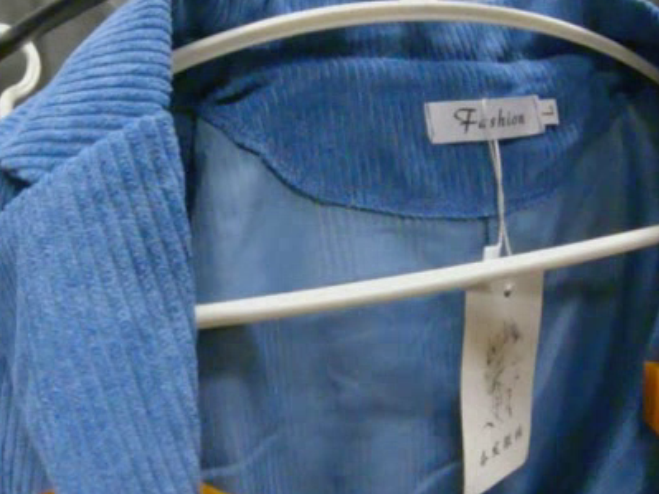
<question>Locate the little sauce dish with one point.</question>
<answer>No little sauce dish in view, so I can't say.</answer>
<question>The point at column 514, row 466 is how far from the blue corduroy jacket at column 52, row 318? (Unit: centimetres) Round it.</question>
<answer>roughly 17cm</answer>
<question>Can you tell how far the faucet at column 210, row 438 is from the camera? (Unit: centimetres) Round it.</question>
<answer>I can't find the faucet in this picture.</answer>
